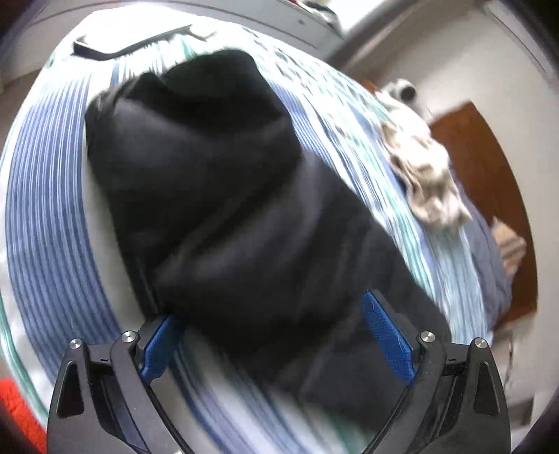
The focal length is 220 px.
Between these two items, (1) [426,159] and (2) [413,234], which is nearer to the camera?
(2) [413,234]

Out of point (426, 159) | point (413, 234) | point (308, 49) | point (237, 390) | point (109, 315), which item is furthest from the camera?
point (308, 49)

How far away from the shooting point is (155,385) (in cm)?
7.0

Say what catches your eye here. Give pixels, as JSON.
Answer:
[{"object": "jacket", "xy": [210, 195]}]

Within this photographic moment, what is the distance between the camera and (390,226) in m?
0.243

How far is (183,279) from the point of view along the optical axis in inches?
3.38

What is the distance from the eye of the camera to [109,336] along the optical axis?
0.067 meters

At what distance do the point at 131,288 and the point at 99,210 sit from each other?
0.144ft

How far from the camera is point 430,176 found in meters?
0.358

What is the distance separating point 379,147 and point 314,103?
0.142m

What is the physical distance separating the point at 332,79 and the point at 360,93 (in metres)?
0.157

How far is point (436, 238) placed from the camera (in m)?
0.405

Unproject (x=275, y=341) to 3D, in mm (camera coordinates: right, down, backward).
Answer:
(-2, 62, -109)

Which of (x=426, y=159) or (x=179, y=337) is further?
(x=426, y=159)

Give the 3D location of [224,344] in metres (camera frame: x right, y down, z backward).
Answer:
(-0.028, 0.059, -0.100)

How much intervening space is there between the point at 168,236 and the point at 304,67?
0.387 m

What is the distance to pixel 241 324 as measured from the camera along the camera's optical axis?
9.8 centimetres

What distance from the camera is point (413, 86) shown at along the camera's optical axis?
1123mm
